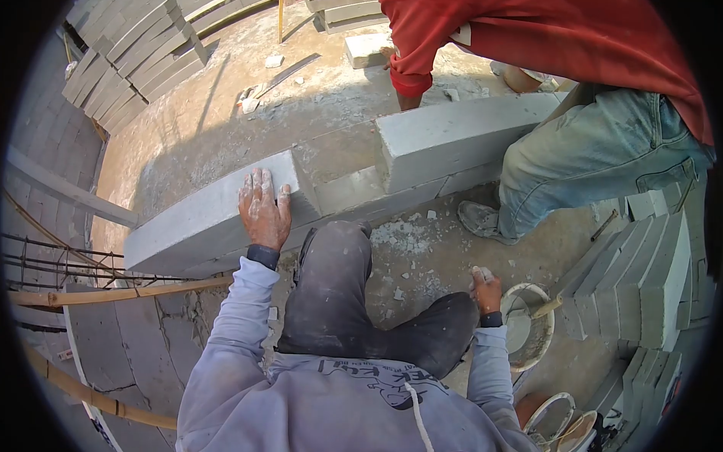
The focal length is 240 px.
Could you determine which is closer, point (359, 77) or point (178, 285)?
point (178, 285)

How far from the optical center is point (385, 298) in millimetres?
758

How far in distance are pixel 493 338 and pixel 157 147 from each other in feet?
5.368

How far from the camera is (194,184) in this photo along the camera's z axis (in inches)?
33.73

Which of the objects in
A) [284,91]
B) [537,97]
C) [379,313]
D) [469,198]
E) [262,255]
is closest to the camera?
[262,255]

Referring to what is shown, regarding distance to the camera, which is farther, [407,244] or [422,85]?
[407,244]

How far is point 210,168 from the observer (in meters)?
0.868

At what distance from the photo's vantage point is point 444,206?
80.8cm

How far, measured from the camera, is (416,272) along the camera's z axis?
0.777 m

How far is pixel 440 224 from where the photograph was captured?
2.644 feet

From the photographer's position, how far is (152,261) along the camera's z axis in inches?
19.02

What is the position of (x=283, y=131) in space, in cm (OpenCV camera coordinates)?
(-32.7, -39.1, 88.9)

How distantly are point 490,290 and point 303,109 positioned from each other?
3.115 ft

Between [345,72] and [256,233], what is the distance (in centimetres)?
92.5

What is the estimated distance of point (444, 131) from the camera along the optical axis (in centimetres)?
42.6

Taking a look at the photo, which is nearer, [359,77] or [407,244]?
[407,244]

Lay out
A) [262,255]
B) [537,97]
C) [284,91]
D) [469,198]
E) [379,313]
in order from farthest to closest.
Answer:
[284,91] → [469,198] → [379,313] → [537,97] → [262,255]

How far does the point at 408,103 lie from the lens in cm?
59.3

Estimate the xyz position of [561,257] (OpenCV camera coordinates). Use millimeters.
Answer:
(845, 136, 724)

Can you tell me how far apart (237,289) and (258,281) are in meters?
0.041

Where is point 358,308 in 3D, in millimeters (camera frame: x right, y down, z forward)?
(-6, 152, 418)

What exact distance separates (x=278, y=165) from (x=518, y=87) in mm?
1161

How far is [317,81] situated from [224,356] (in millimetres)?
1093
